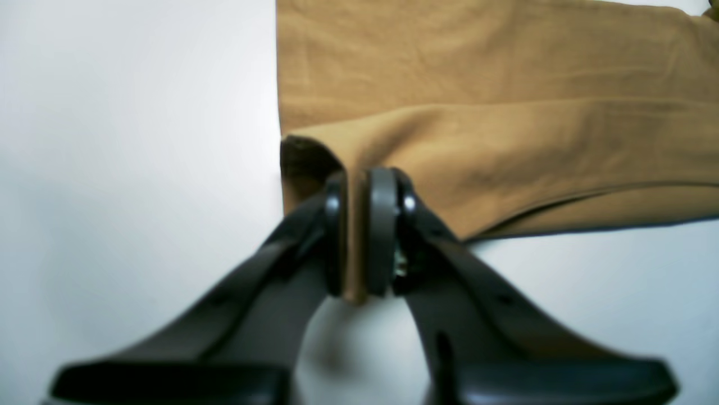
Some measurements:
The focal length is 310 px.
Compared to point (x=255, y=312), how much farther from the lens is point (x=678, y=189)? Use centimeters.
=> 15.6
